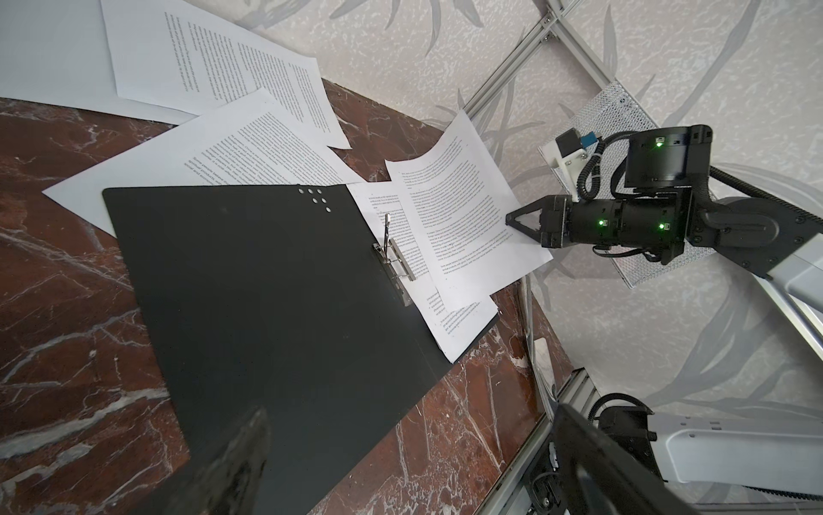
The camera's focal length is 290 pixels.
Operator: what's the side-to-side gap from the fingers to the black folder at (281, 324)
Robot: Left 13 cm
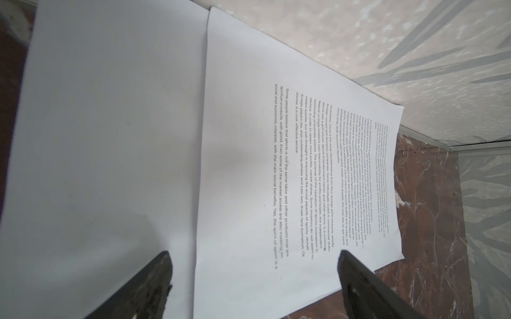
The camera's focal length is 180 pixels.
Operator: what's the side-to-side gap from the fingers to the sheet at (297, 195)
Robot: Right 4 cm
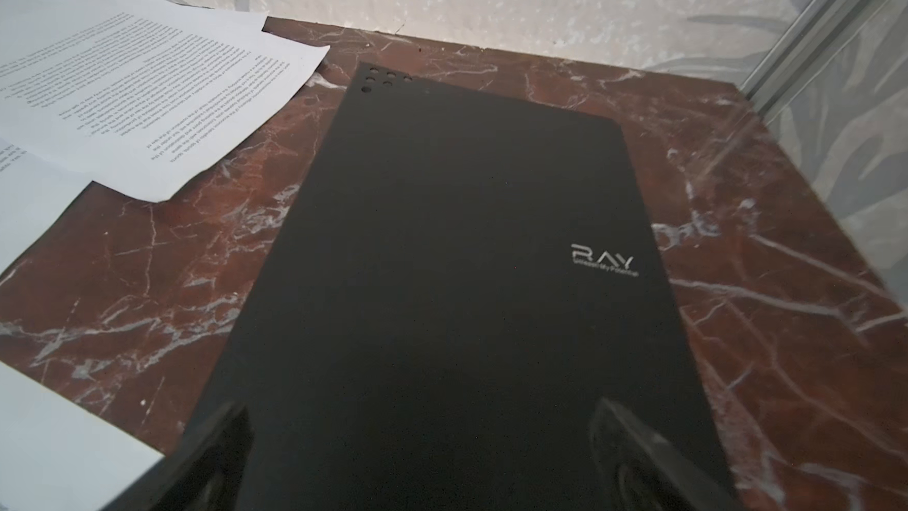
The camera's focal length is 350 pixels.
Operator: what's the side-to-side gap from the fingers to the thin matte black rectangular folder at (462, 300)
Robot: Right 3 cm
